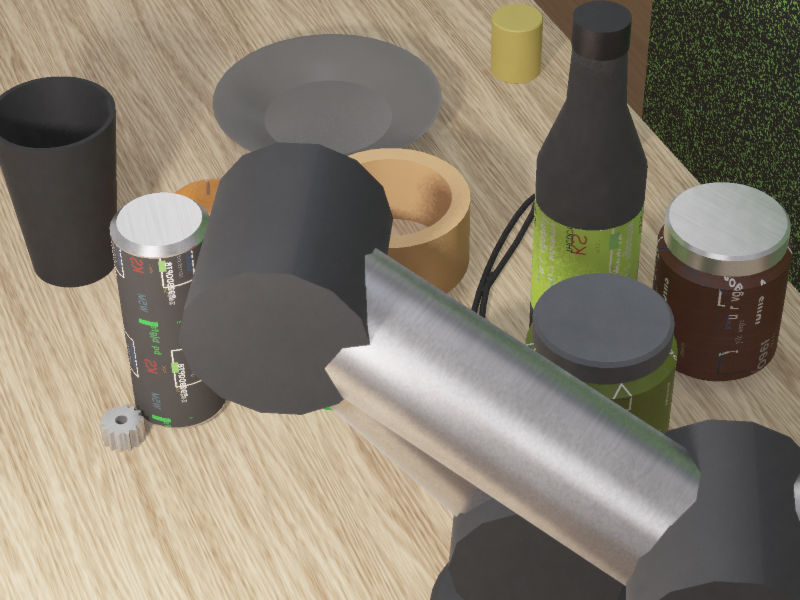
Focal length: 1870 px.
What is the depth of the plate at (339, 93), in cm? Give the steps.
Real size ~ 15.5 cm
Opposite edges: (215, 89), (441, 98)
Apparent size = sqrt((441 - 215)**2 + (98 - 89)**2) = 226 px
Distance = focal length * real size / apparent size = 1870 * 15.5 / 226 = 128.3 cm
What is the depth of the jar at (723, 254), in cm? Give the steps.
Real size ~ 11.4 cm
Opposite edges: (709, 380), (731, 183)
Apparent size = sqrt((731 - 709)**2 + (380 - 183)**2) = 198 px
Distance = focal length * real size / apparent size = 1870 * 11.4 / 198 = 107.7 cm
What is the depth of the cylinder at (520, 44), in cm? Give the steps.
Real size ~ 3.5 cm
Opposite edges: (491, 44), (541, 44)
Apparent size = 541 - 491 = 50 px
Distance = focal length * real size / apparent size = 1870 * 3.5 / 50 = 130.9 cm
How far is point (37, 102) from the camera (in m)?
1.127
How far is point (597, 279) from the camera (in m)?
0.948
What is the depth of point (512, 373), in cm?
74.8
